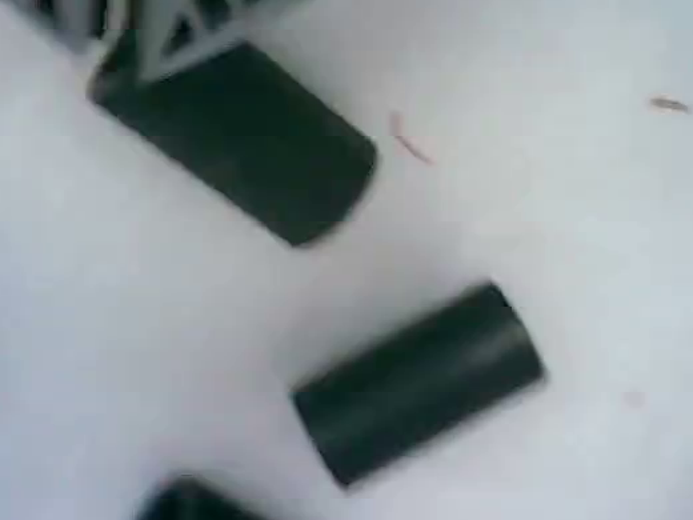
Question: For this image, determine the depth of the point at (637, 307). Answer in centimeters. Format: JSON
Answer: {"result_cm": 17.8}

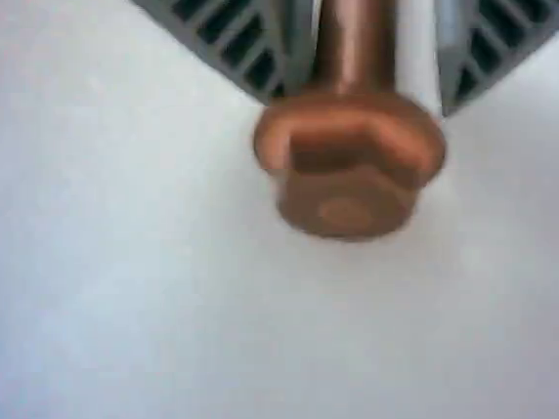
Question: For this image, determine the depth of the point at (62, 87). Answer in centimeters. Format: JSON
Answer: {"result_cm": 11.2}

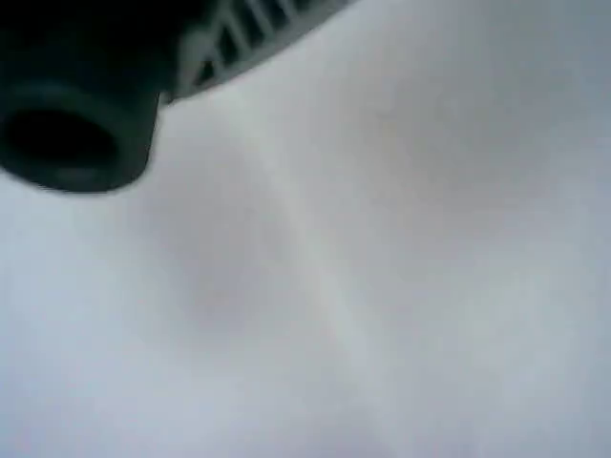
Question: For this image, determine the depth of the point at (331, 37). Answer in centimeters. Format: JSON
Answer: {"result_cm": 18.9}

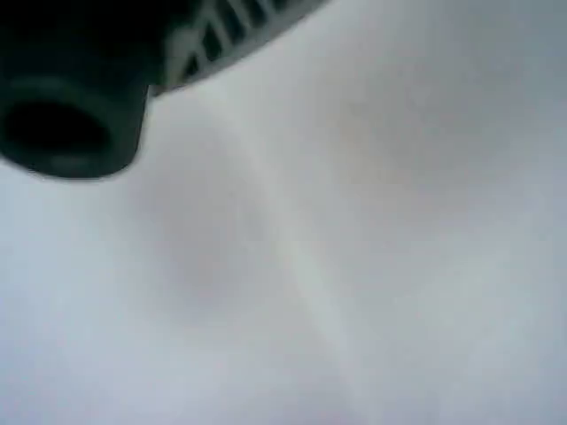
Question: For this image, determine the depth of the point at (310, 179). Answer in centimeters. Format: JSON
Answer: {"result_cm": 19.5}

